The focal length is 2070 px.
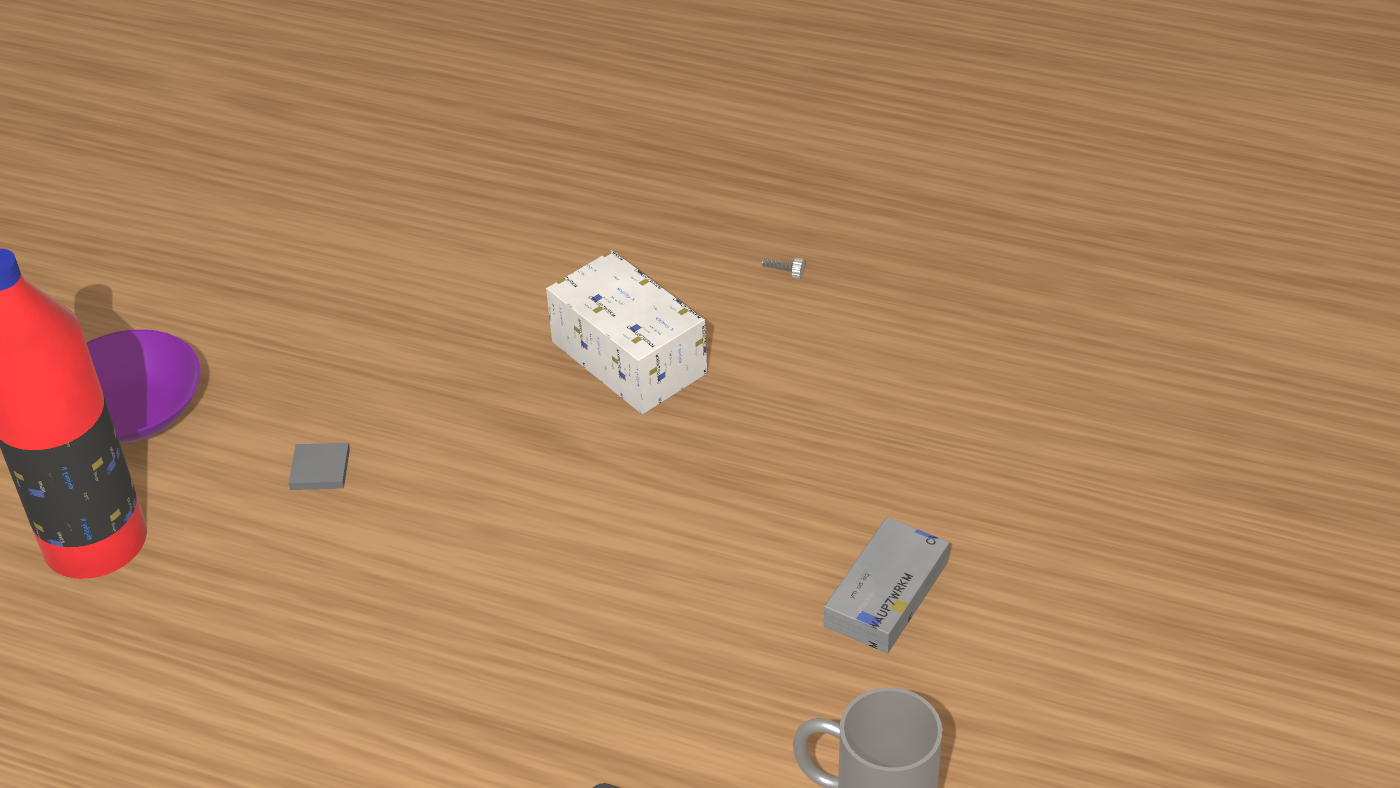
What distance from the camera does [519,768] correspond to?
5.154ft

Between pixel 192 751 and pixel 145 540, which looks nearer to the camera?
pixel 192 751

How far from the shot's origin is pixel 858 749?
1509 mm

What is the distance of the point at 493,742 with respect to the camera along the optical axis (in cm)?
158.9

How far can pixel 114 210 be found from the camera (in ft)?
6.77

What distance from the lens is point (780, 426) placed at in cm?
181.9

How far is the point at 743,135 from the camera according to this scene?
2116 millimetres

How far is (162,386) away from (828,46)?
2.636ft

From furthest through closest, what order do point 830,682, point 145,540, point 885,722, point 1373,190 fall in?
point 1373,190 > point 145,540 > point 830,682 > point 885,722

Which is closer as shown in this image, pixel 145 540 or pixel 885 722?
pixel 885 722

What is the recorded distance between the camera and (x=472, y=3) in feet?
7.55

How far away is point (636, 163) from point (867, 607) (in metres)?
0.64

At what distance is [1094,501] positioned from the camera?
1745 mm

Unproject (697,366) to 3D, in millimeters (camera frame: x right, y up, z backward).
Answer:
(-2, 25, -1853)

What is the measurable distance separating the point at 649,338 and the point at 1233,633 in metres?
0.55

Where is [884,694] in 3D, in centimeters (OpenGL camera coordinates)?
(13.1, -21.4, -147.3)

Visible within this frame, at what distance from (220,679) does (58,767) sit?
0.453 feet

